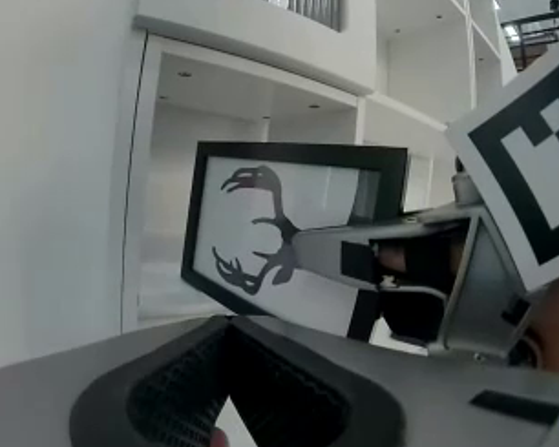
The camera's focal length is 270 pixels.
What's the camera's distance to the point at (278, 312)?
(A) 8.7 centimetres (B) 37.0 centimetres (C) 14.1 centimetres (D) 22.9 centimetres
(D)
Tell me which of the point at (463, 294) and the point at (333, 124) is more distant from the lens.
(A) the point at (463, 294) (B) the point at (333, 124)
(B)
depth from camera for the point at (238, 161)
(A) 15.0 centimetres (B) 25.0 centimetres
(B)
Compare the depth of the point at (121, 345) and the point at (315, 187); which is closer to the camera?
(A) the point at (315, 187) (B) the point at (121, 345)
(B)
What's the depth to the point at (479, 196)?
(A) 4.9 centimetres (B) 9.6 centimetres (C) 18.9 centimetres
(B)
